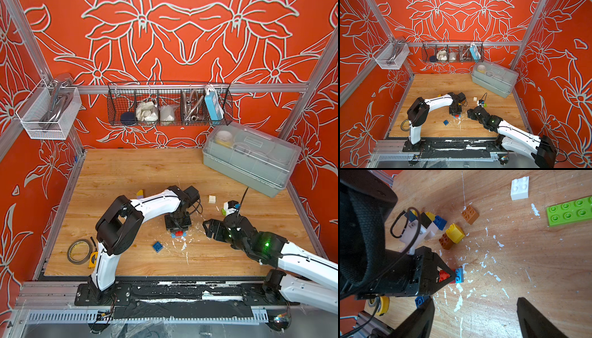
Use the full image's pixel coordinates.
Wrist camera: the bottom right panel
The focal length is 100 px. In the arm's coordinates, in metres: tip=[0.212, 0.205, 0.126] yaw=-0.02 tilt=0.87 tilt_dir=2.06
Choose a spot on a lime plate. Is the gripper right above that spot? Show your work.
Lime plate: pixel (575, 210)
Spot straight below the gripper: (505, 289)
Error right in the image ≈ 0.118 m
Error up in the image ≈ 0.115 m
Image right, in the arm's axes = (cos(yaw), sin(yaw)) = (cos(-0.02), sin(-0.02)) = (1.000, -0.020)
Image up, in the arm's axes = (-sin(yaw), cos(yaw)) = (0.020, 1.000)
Move = error right × image right + error up × image up = 0.118 × (1.000, -0.020) + 0.115 × (0.020, 1.000) = (0.120, 0.113) m
New position = tip + move = (0.212, 0.205) + (0.120, 0.113) = (0.332, 0.318) m
Length of the move = √(0.120² + 0.113²) = 0.165 m
Lined up (within 0.02 m)? 0.165 ≥ 0.02, so no
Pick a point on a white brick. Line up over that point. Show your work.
White brick: pixel (519, 188)
Spot straight below the gripper: (505, 289)
Error right in the image ≈ 0.044 m
Error up in the image ≈ 0.179 m
Image right, in the arm's axes = (cos(yaw), sin(yaw)) = (cos(-0.02), sin(-0.02)) = (1.000, -0.020)
Image up, in the arm's axes = (-sin(yaw), cos(yaw)) = (0.020, 1.000)
Move = error right × image right + error up × image up = 0.044 × (1.000, -0.020) + 0.179 × (0.020, 1.000) = (0.048, 0.178) m
New position = tip + move = (0.212, 0.205) + (0.048, 0.178) = (0.260, 0.383) m
Length of the move = √(0.048² + 0.178²) = 0.184 m
Lined up before the move (within 0.02 m)? 0.184 ≥ 0.02, so no
